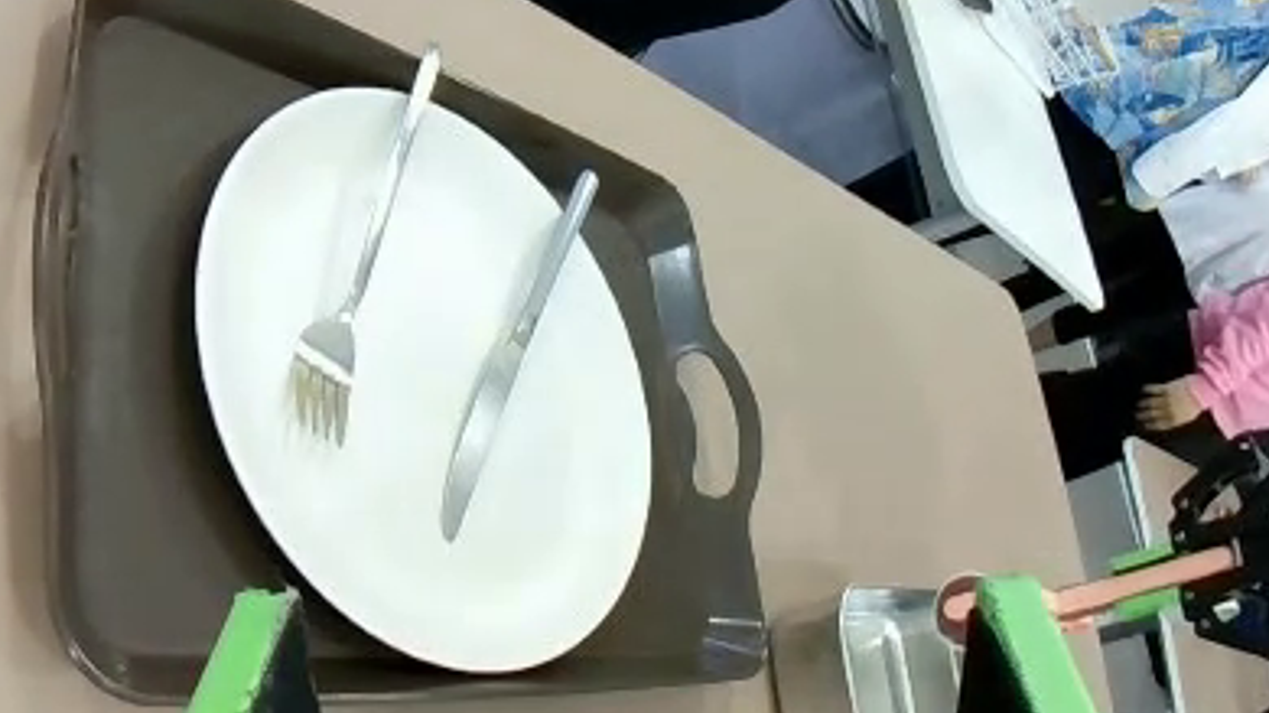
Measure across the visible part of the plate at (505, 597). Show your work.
True span ~ 25.2 cm
Edges: (286, 108), (559, 655)
Span in pixels = sqrt((559 - 286)**2 + (655 - 108)**2) = 611 px
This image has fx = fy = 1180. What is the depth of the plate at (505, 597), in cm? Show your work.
Distance = focal length * true span / span in pixels = 1180 * 25.2 / 611 = 48.7 cm
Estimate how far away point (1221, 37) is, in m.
1.999
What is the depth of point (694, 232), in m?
0.691
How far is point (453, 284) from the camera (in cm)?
52.5
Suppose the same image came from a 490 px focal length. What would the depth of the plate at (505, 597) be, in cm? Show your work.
Distance = focal length * true span / span in pixels = 490 * 25.2 / 611 = 20.2 cm
